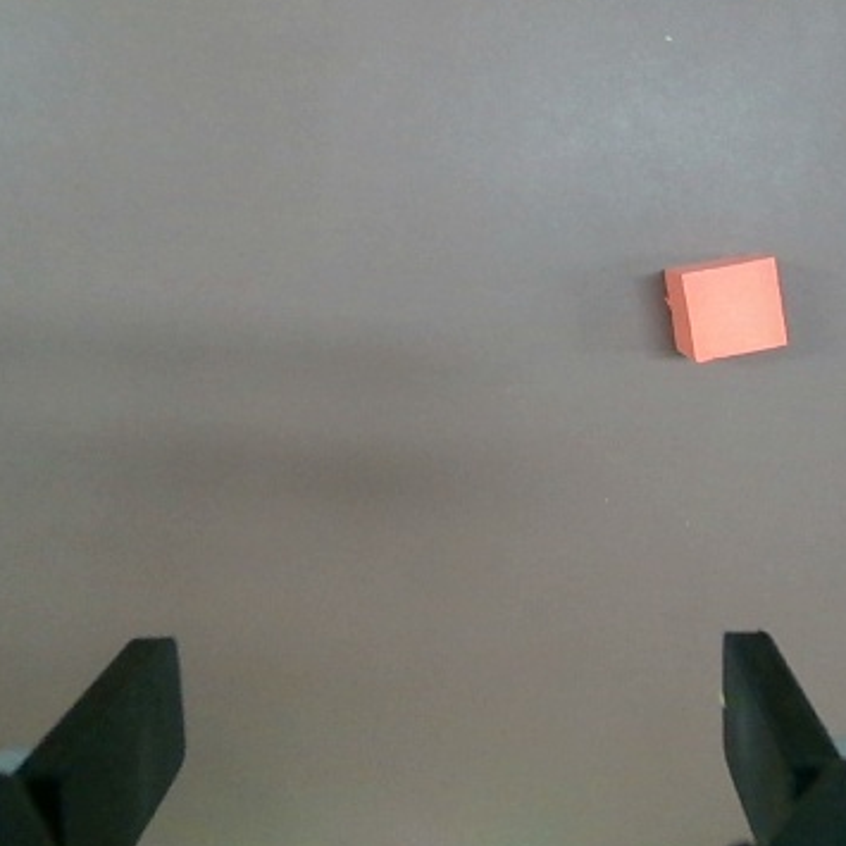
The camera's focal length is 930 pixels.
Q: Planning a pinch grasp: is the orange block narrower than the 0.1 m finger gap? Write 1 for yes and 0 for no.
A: 1
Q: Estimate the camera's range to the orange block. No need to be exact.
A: approximately 0.60 m
